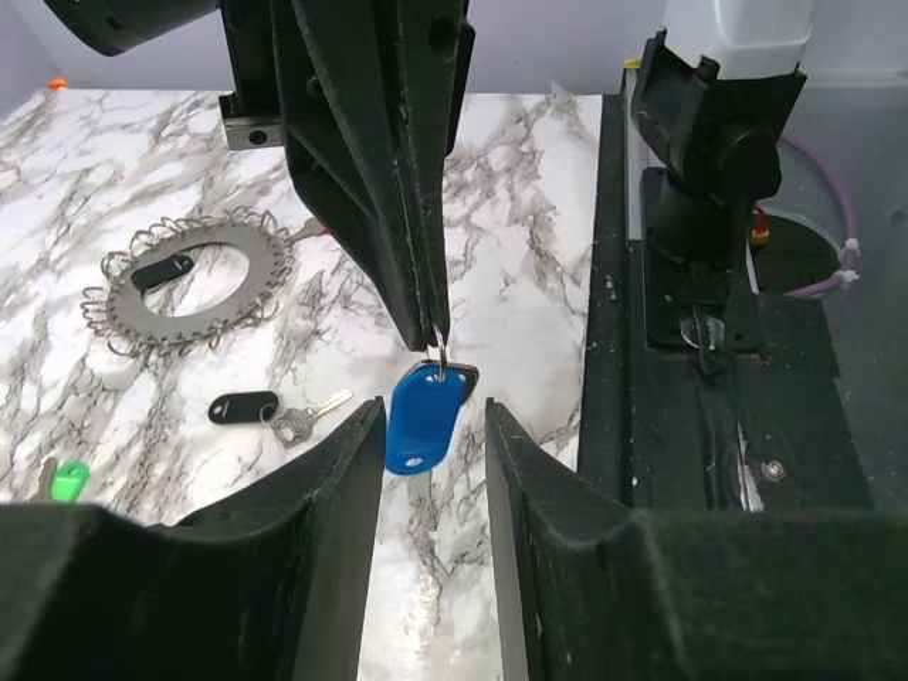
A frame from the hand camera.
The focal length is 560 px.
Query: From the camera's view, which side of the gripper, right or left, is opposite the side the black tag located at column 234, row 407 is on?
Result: right
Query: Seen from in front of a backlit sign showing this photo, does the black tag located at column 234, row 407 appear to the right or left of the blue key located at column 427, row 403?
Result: left
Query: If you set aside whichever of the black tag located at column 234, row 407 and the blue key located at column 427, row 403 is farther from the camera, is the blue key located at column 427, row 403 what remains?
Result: yes
